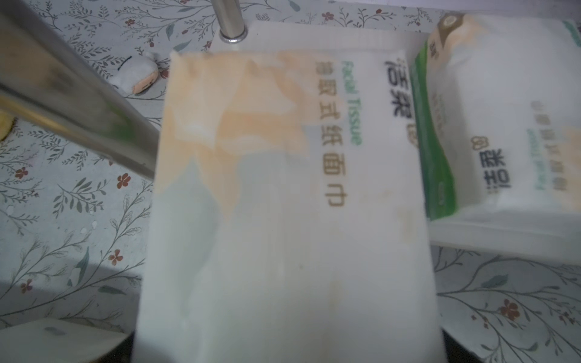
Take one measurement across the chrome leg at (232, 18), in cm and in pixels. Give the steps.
True span: about 2.5 cm
Endpoints: (218, 23), (242, 16)
Span in the image = sqrt((242 - 218)^2 + (23 - 16)^2) = 25 px
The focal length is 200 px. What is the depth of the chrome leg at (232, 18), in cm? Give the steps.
Distance = focal length * true span / span in the image = 200 * 2.5 / 25 = 20.0 cm
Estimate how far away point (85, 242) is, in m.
0.218
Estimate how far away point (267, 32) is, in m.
0.222
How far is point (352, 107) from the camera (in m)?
0.064
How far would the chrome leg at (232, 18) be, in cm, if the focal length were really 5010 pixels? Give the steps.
Distance = focal length * true span / span in the image = 5010 * 2.5 / 25 = 501.0 cm
